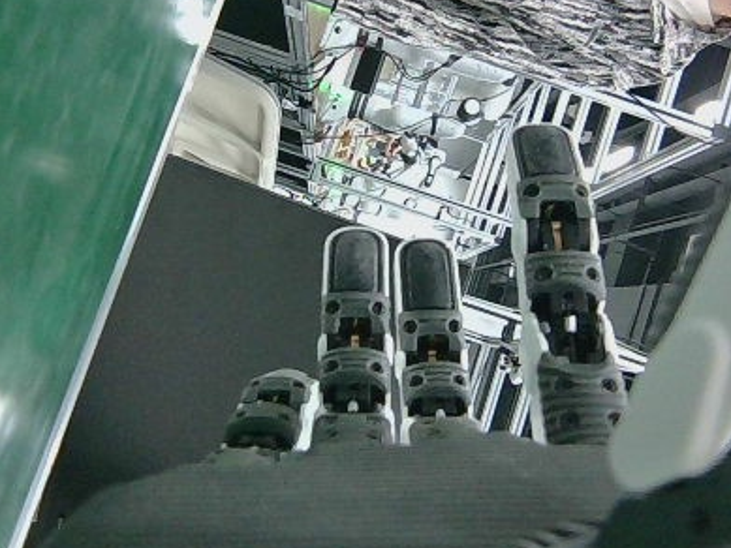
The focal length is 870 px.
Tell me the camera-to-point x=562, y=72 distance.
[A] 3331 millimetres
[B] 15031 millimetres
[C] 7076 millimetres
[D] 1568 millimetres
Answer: D
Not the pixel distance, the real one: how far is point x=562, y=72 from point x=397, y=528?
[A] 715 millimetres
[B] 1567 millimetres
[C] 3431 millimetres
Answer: B
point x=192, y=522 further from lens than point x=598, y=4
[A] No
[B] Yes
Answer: A
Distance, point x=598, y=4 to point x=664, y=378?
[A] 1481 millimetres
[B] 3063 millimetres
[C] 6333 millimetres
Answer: A
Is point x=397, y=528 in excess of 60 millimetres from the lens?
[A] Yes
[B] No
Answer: A
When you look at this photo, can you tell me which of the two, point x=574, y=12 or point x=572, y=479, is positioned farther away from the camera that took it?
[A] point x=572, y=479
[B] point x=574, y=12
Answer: B
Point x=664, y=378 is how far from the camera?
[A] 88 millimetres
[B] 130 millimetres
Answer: A
